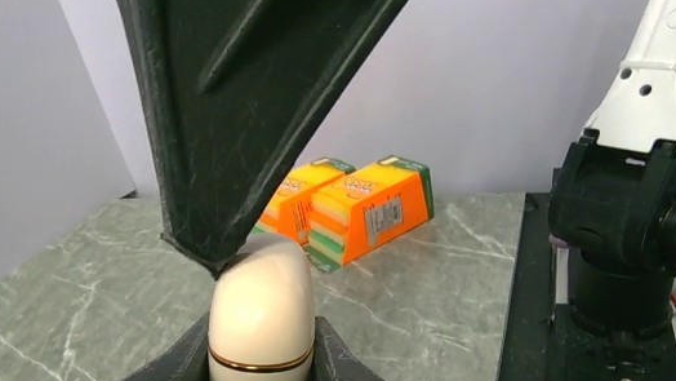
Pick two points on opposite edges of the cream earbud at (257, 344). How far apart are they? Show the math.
Real size ≈ 2.2 cm
Opposite edges: (210, 343), (313, 346)
Apparent size = √((313 - 210)² + (346 - 343)²) = 103 px
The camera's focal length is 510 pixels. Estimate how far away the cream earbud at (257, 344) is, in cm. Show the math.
Distance from the camera = focal length × real size / apparent size = 510 × 2.2 / 103 = 10.9 cm
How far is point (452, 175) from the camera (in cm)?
69.3
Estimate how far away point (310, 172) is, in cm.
64.4
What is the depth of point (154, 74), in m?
0.098
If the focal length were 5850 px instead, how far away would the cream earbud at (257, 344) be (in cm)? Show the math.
Distance from the camera = focal length × real size / apparent size = 5850 × 2.2 / 103 = 125.0 cm
